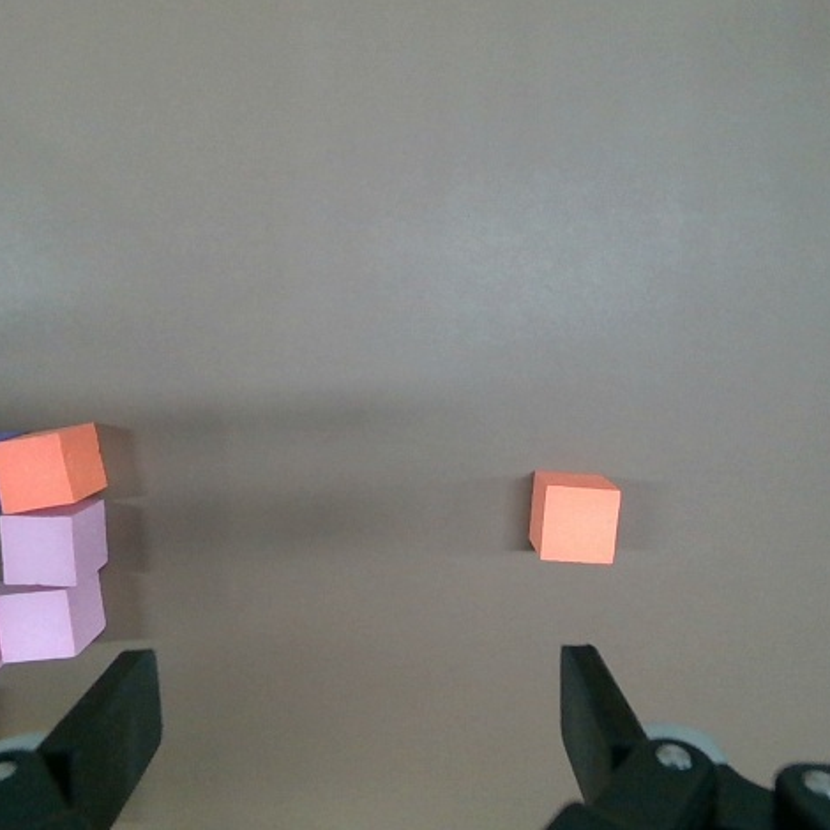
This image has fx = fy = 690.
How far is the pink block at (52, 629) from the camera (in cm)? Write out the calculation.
True size: about 6.0 cm
Edge pixels: (45, 588), (57, 658)
Size in the image = sqrt((57 - 45)^2 + (658 - 588)^2) = 71 px
Distance from the camera = focal length * true size / size in the image = 690 * 6.0 / 71 = 58.3 cm
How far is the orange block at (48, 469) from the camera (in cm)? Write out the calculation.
True size: about 6.0 cm
Edge pixels: (41, 433), (56, 506)
Size in the image = sqrt((56 - 41)^2 + (506 - 433)^2) = 75 px
Distance from the camera = focal length * true size / size in the image = 690 * 6.0 / 75 = 55.2 cm
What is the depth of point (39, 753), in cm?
10.9
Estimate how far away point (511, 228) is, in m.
0.58
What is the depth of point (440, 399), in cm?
59.6
